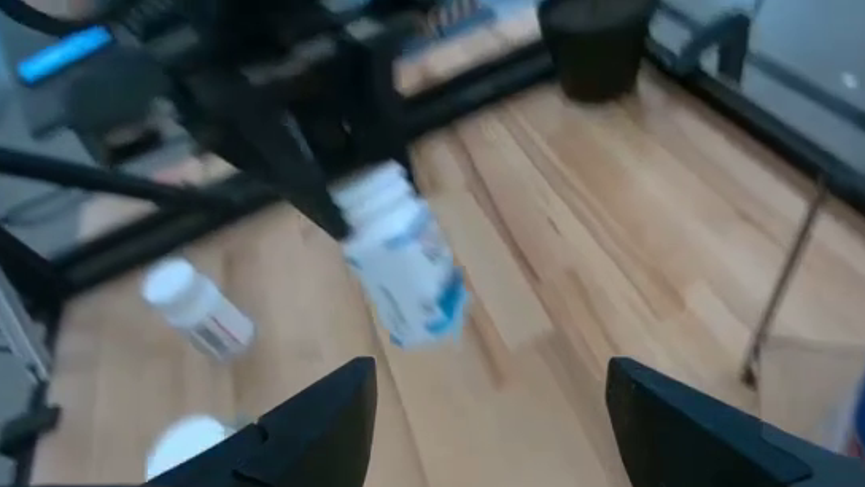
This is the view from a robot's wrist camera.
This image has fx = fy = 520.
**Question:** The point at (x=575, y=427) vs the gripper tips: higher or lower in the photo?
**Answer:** lower

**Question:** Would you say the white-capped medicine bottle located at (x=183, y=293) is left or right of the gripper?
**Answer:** left

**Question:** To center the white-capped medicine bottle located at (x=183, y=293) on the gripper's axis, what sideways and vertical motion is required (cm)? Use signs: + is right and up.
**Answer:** [-22.3, -9.4]

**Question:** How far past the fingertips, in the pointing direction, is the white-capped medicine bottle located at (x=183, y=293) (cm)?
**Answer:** 29.0

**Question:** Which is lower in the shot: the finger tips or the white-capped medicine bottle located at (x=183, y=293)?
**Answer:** the finger tips

